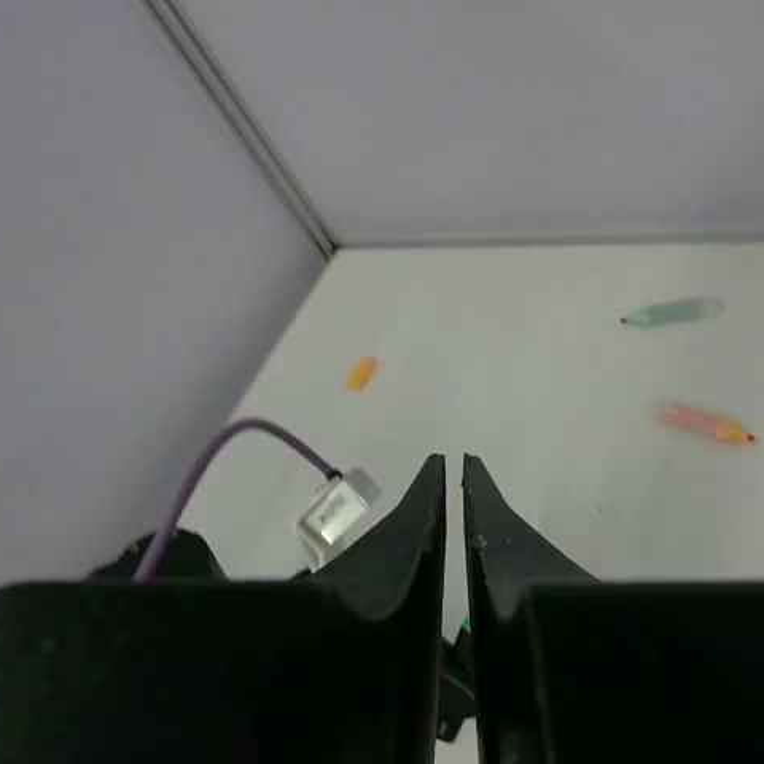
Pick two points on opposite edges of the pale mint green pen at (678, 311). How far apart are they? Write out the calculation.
Actual size ≈ 10.8 cm
Edges: (621, 321), (723, 304)
Size in the image = √((723 − 621)² + (321 − 304)²) = 103 px
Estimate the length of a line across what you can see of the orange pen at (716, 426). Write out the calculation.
Actual size ≈ 8.9 cm
Edges: (660, 408), (755, 440)
Size in the image = √((755 − 660)² + (440 − 408)²) = 100 px
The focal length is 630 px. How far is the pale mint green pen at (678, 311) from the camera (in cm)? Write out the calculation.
Distance = focal length × actual size ÷ size in the image = 630 × 10.8 ÷ 103 = 66.1 cm
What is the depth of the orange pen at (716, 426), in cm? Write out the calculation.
Distance = focal length × actual size ÷ size in the image = 630 × 8.9 ÷ 100 = 56.1 cm
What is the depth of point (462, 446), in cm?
68.6
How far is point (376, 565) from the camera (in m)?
0.085
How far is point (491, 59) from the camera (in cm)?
67.7
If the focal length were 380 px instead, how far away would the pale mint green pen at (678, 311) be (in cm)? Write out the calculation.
Distance = focal length × actual size ÷ size in the image = 380 × 10.8 ÷ 103 = 39.8 cm
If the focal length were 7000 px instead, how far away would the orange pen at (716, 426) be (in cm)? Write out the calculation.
Distance = focal length × actual size ÷ size in the image = 7000 × 8.9 ÷ 100 = 623.0 cm
